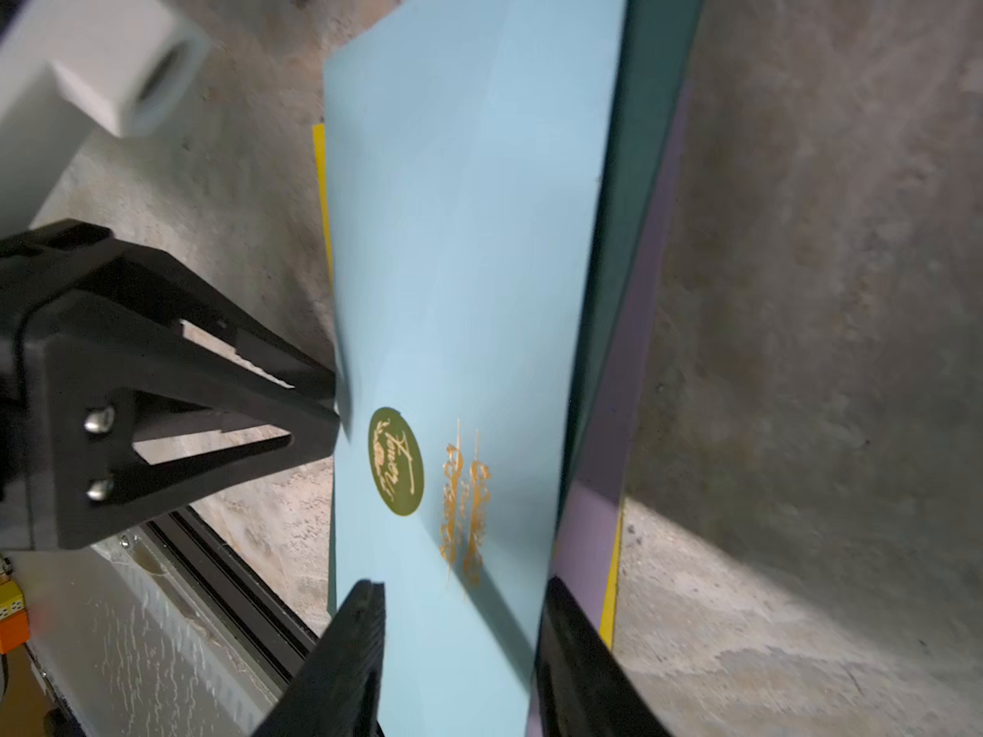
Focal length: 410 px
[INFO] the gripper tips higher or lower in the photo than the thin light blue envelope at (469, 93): lower
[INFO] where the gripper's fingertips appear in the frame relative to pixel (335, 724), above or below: above
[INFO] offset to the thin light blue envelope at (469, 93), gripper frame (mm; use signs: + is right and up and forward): [3, 97, 44]
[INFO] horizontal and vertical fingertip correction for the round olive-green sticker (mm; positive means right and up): [-18, 3]
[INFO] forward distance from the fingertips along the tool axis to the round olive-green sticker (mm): 43
